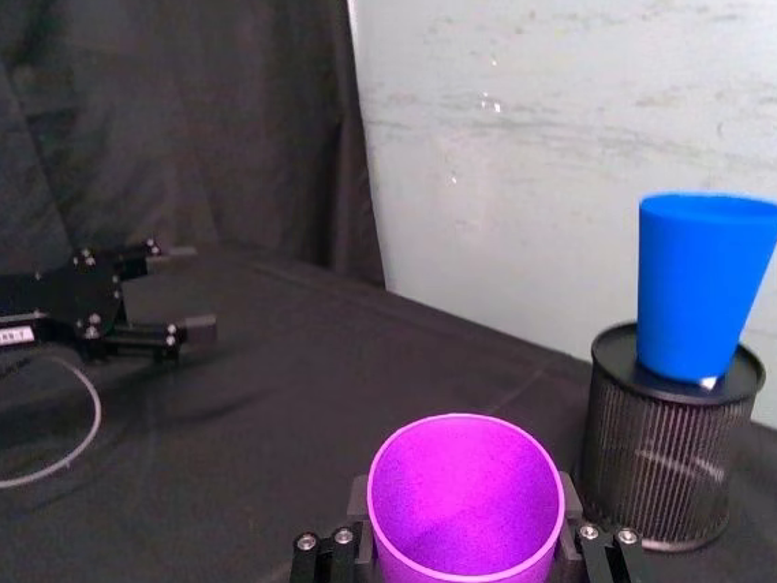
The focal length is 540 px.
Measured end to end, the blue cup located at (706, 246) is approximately 93 mm.
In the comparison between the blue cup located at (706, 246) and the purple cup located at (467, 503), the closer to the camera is the purple cup.
